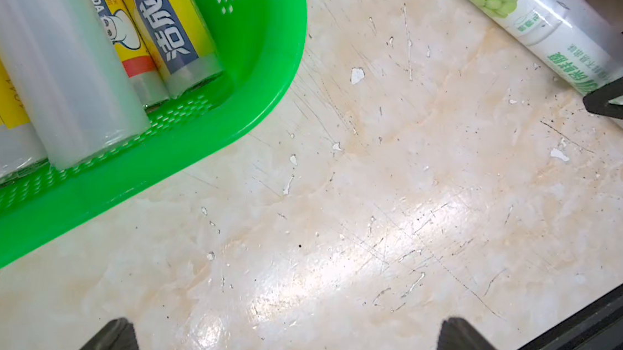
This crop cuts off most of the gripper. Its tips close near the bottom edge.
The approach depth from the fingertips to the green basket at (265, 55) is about 12.1 centimetres.
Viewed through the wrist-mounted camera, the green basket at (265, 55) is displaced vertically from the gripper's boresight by 3.6 centimetres up.
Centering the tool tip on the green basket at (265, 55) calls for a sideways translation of 0.9 centimetres to the left.
